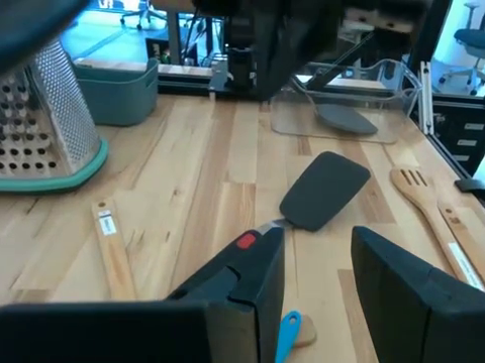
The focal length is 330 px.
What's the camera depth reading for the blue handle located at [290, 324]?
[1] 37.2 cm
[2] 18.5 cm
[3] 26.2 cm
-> [3] 26.2 cm
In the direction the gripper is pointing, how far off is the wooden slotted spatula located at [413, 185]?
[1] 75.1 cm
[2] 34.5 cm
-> [2] 34.5 cm
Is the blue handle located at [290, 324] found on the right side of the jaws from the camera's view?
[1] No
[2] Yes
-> [1] No
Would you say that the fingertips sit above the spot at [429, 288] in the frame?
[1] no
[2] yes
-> [2] yes
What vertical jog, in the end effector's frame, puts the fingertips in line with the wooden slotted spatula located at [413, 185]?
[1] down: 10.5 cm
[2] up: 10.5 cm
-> [1] down: 10.5 cm
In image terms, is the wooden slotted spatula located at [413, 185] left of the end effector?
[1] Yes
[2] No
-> [2] No
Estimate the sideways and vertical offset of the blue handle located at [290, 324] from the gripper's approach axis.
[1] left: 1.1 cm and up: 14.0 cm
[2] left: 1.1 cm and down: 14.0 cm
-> [2] left: 1.1 cm and down: 14.0 cm
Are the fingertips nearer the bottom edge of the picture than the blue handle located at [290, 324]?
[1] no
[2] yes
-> [1] no
